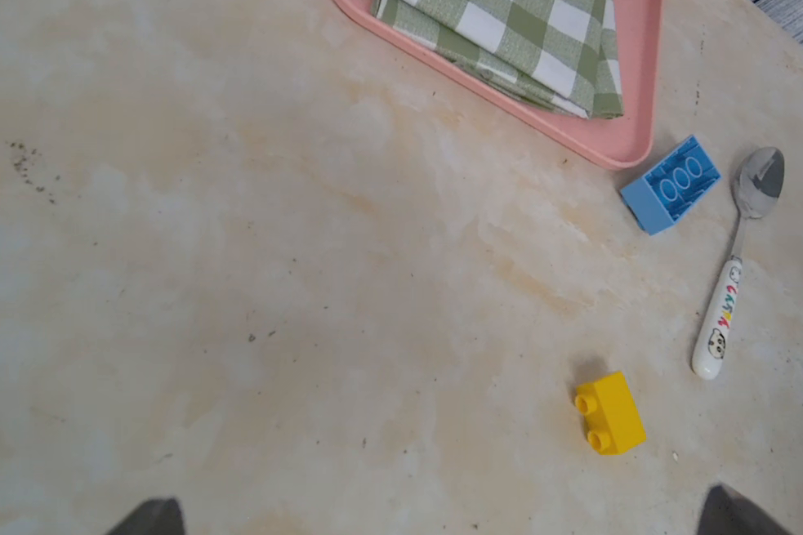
Operator: How far laterally do the gripper fingers have to travel to be aligned with the small yellow lego brick at <604, 402>?
Robot: right by 0.083 meters
Operator: Distance the end effector must still advance to come level with the small yellow lego brick at <604, 402>?
Robot: 0.131 meters
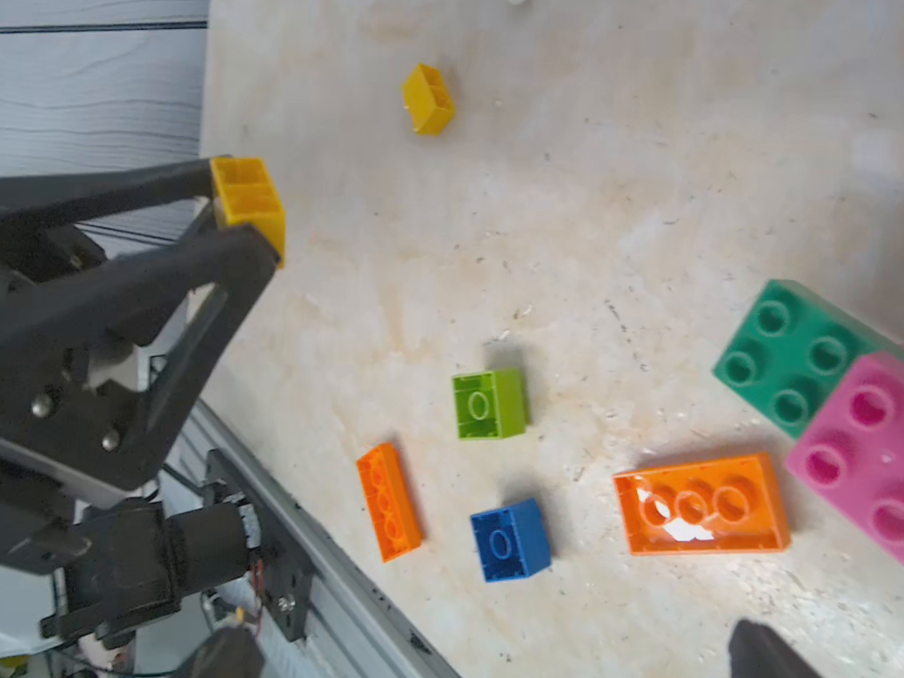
Operator: How far laterally do the gripper fingers have to travel to be aligned with the pink top brick at <898, 453>?
Robot: right by 0.096 meters
Operator: Distance the end effector must still advance to come level with the blue square plastic brick at <509, 532>?
Robot: 0.127 meters
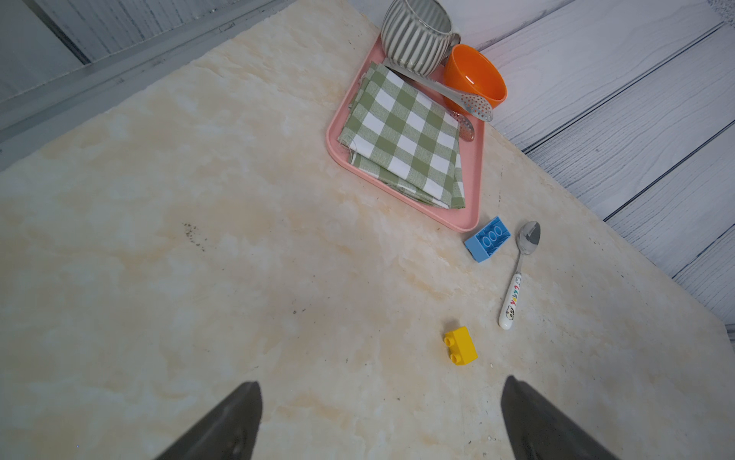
Operator: How far laterally do the gripper fingers have to travel to be aligned with the small yellow lego brick at <458, 339>?
Robot: right by 0.084 meters
Operator: Distance the end effector must still advance to come level with the small yellow lego brick at <458, 339>?
Robot: 0.132 meters
